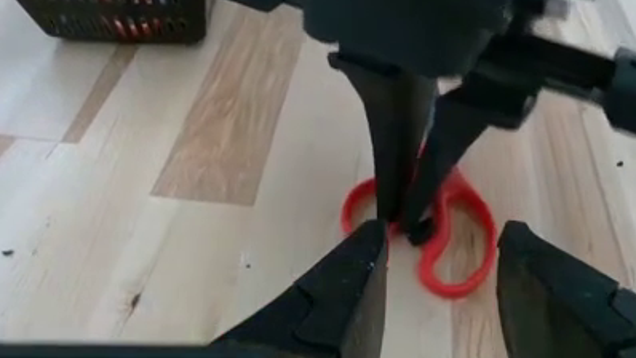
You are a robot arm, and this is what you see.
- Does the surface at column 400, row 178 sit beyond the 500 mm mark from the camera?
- No.
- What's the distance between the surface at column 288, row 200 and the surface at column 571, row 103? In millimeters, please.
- 170 mm.
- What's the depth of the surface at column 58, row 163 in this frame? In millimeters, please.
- 256 mm.
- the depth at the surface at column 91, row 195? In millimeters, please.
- 243 mm.
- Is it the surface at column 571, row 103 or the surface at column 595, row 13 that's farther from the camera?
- The surface at column 595, row 13.
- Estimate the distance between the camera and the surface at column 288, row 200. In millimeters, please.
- 239 mm.
